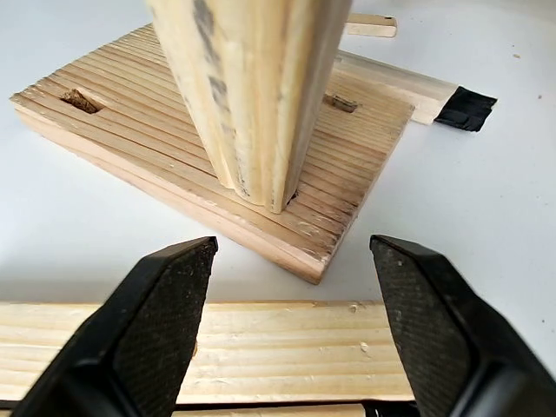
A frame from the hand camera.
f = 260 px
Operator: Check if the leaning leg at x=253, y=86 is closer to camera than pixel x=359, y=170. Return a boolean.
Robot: true
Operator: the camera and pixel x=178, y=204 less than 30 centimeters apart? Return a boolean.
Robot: true
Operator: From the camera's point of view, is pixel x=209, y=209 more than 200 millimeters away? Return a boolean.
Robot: false
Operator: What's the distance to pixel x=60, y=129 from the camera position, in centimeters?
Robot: ~16.4 centimeters
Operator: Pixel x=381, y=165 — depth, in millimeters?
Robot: ~154 millimeters
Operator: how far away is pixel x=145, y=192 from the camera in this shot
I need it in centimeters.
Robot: ~16.5 centimeters
